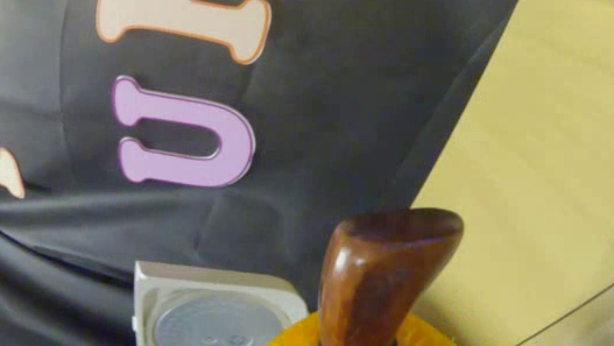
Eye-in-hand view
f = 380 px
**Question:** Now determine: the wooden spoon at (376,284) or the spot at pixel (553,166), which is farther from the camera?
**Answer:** spot at pixel (553,166)

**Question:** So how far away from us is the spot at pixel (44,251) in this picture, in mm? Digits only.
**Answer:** 752

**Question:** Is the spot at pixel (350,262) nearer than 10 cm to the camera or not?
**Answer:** Yes.

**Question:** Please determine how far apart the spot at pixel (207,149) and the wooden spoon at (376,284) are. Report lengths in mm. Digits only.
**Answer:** 672

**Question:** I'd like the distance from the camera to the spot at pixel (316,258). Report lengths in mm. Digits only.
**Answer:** 865

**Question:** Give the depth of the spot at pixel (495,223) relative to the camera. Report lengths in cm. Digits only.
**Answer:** 42.5

